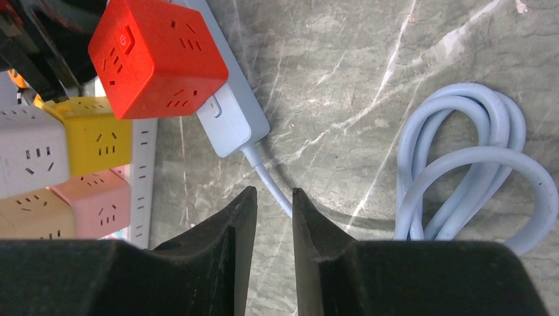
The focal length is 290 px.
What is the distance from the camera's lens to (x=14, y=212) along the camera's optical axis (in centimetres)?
22.8

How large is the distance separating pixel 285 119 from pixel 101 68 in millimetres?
129

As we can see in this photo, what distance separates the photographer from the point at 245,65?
231 mm

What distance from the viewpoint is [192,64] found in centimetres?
17.9

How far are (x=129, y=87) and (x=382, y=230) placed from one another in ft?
0.609

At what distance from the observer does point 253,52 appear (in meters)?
0.224

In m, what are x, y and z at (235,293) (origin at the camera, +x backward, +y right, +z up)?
(-0.088, -0.015, -0.042)

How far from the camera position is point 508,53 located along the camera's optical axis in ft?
0.457

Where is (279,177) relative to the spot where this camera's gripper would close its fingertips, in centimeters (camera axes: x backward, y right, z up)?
(-8.4, 0.2, 0.2)

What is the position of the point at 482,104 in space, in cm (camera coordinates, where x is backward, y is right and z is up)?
(-13.8, 9.7, 2.6)

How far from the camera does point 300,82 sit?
20.6 centimetres

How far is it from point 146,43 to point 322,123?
12.0 cm

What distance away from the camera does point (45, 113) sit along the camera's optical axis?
0.765ft

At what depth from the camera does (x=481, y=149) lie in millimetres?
122

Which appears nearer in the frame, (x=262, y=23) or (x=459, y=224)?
(x=459, y=224)

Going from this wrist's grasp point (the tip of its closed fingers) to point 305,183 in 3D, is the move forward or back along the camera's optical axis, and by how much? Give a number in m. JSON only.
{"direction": "forward", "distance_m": 0.071}

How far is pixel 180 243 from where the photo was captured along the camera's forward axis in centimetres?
7.4

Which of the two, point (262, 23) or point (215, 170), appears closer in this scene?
point (262, 23)

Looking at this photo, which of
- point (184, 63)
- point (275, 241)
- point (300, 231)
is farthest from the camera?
point (275, 241)

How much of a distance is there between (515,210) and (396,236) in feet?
0.205

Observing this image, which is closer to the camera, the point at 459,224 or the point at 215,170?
the point at 459,224

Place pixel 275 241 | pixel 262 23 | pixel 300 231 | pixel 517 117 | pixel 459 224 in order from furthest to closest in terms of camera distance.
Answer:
pixel 275 241
pixel 262 23
pixel 459 224
pixel 517 117
pixel 300 231

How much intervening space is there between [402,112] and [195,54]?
13.5 cm

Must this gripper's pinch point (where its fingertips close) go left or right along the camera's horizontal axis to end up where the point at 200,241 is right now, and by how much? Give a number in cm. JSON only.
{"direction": "left", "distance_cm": 1.7}

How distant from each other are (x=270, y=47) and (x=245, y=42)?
25 millimetres

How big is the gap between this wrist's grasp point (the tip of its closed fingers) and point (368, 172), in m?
0.075

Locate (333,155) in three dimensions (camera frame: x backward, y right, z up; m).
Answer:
(-0.203, 0.034, 0.001)
